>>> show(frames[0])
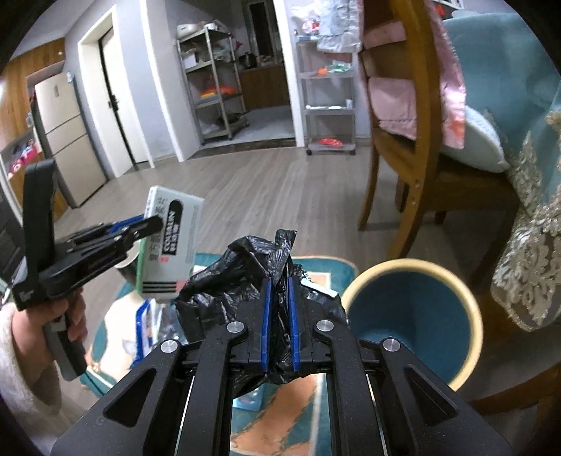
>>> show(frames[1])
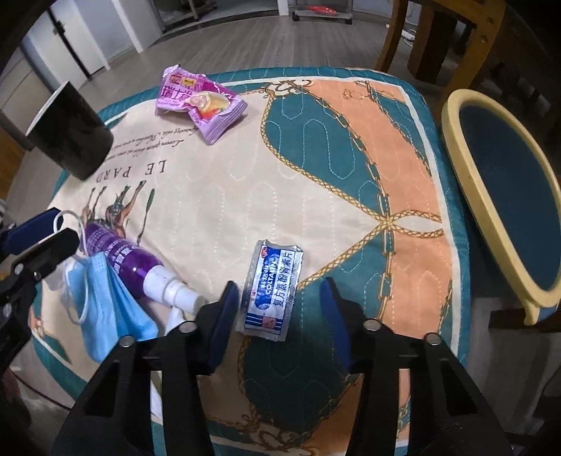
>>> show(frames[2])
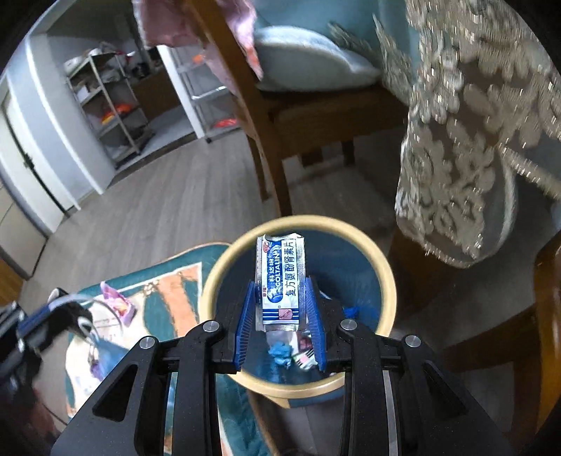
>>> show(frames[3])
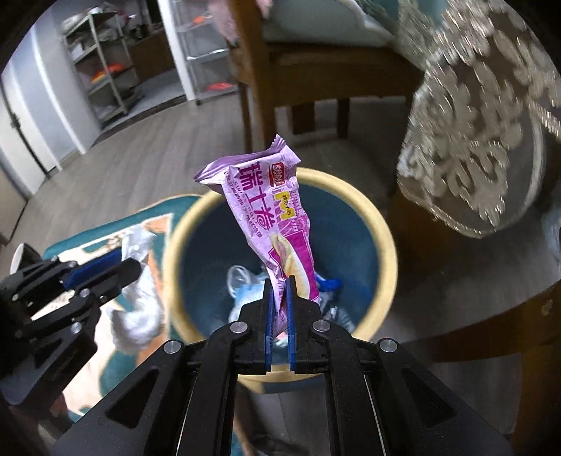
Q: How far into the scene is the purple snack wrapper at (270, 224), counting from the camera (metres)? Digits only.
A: 0.121
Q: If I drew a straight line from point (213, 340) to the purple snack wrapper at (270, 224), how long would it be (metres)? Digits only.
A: 0.070
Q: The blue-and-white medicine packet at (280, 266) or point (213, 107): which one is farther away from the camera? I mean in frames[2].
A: point (213, 107)
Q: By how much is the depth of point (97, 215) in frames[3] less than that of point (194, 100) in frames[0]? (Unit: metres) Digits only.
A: 1.129
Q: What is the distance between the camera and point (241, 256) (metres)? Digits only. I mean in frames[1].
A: 0.138
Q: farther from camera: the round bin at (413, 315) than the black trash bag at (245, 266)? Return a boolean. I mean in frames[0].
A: True
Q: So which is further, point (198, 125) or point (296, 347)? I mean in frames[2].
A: point (198, 125)
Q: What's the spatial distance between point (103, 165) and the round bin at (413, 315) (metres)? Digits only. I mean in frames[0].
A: 3.257
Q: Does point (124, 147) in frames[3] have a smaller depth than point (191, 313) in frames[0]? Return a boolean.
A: False
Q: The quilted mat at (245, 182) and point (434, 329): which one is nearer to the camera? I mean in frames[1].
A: point (434, 329)
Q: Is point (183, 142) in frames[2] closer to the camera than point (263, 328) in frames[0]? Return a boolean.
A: False
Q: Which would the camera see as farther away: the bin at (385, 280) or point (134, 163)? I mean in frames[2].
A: point (134, 163)
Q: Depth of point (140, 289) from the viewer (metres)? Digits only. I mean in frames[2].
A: 0.364
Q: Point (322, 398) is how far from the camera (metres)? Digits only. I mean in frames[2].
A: 0.179
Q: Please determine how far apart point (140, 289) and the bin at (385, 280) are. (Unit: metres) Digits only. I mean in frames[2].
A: 0.441
